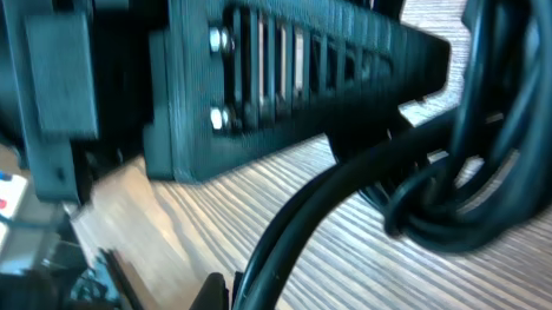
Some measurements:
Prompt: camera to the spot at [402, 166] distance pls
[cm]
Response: 9.9 cm

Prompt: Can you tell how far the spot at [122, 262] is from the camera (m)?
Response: 0.507 m

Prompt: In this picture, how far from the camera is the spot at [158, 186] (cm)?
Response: 49.7 cm

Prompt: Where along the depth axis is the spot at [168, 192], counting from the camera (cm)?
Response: 47.4 cm

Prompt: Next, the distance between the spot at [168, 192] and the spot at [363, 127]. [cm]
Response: 39.8 cm

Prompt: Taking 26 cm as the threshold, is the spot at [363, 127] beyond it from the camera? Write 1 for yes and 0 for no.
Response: 0

